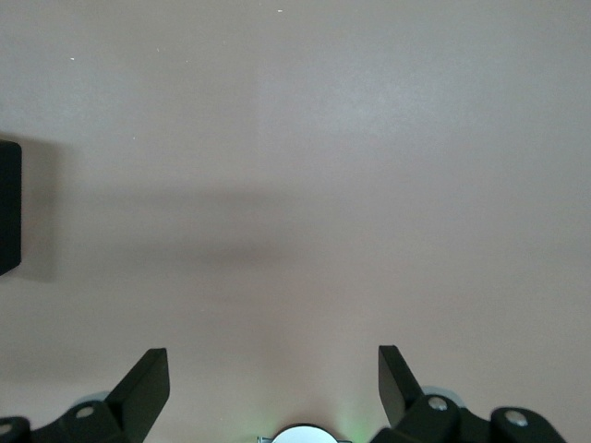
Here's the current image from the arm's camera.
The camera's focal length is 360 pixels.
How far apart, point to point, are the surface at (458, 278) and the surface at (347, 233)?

0.211 m

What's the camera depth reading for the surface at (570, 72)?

0.539 m

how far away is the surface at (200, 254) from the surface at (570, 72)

0.658 m

